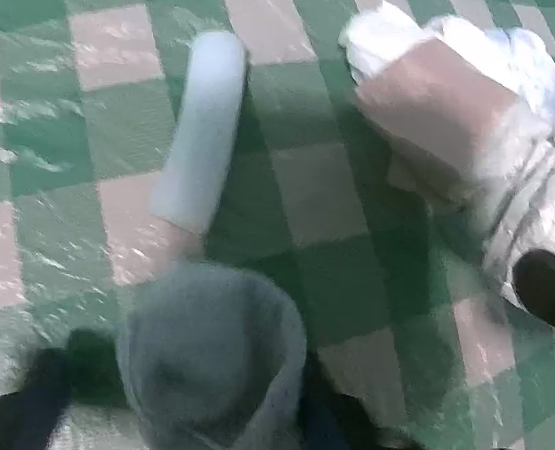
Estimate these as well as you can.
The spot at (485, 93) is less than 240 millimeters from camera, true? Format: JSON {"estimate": true}
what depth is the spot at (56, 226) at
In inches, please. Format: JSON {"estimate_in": 4.5}
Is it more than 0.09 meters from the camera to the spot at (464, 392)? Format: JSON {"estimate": true}
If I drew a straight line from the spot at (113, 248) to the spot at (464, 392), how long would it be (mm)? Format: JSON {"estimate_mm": 137}
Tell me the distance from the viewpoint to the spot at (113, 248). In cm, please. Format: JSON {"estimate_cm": 11.9}
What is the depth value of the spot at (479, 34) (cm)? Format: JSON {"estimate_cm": 12.2}
